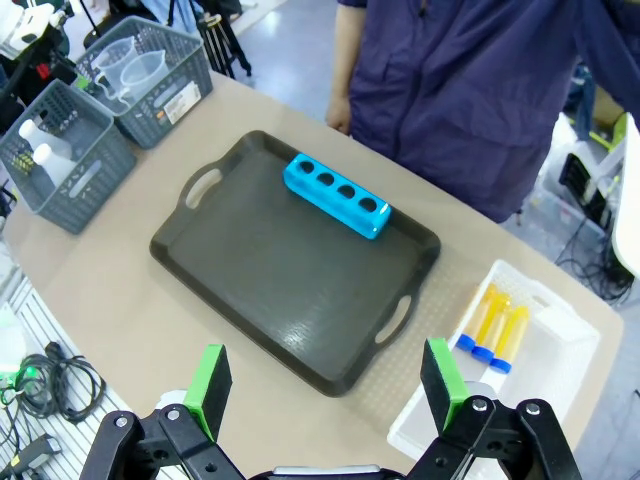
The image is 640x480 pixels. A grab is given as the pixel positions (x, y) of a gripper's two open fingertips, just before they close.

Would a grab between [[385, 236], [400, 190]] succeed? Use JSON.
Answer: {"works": false, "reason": "slips"}

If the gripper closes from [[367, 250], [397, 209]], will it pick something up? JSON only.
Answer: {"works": false, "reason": "slips"}

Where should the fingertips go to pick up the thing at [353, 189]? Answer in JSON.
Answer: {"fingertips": [[333, 224], [366, 187]]}

